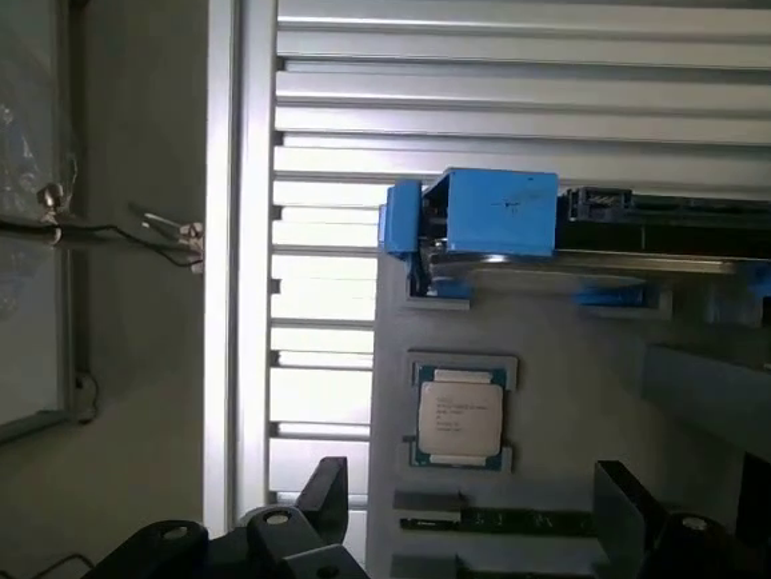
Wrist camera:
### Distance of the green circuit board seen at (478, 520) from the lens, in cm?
The camera sees the green circuit board seen at (478, 520) at a depth of 27.1 centimetres.

